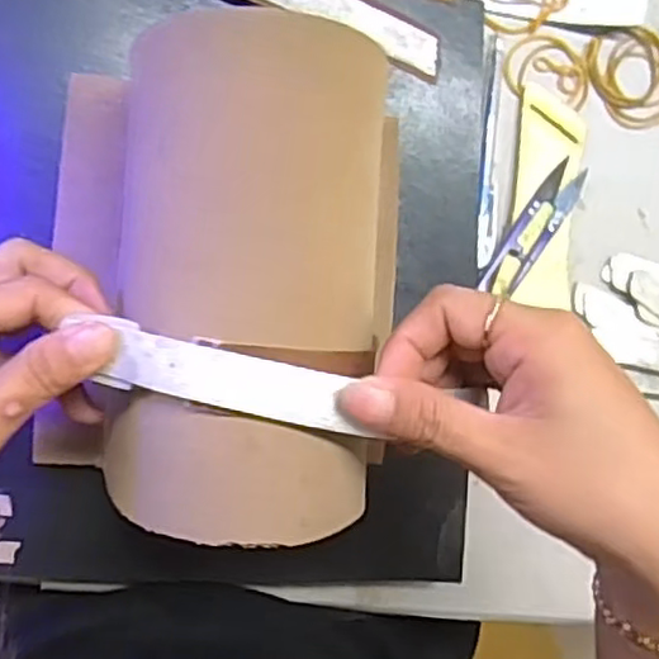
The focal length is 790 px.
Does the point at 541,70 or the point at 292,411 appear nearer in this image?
the point at 292,411

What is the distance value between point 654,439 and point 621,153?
24.8cm

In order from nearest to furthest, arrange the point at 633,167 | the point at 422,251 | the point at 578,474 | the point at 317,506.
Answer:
the point at 578,474
the point at 317,506
the point at 422,251
the point at 633,167

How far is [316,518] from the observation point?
0.921 ft

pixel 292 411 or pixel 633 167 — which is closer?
pixel 292 411

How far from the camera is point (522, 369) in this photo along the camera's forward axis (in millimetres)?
261

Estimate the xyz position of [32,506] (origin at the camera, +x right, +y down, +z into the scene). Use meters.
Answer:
(-0.143, 0.085, 0.381)

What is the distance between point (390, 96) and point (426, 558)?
0.779 feet

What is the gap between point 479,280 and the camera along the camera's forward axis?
0.425 m

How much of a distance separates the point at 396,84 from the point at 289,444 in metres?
0.216

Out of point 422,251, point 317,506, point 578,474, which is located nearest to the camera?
point 578,474

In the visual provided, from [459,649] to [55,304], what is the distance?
45.6 cm

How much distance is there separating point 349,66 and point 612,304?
23.4 centimetres

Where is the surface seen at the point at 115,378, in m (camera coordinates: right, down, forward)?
(-0.076, 0.017, 0.280)

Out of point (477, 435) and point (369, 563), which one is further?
point (369, 563)

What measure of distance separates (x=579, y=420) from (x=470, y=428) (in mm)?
33

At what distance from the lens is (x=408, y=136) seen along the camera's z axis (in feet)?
1.327

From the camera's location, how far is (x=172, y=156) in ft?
0.939

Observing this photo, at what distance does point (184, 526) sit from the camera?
27.6 cm

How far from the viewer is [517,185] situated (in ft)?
1.425

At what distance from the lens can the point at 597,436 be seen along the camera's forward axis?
0.809 ft

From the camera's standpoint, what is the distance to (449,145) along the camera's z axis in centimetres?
40.8

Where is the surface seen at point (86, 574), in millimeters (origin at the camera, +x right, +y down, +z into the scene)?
(-121, 121, 394)
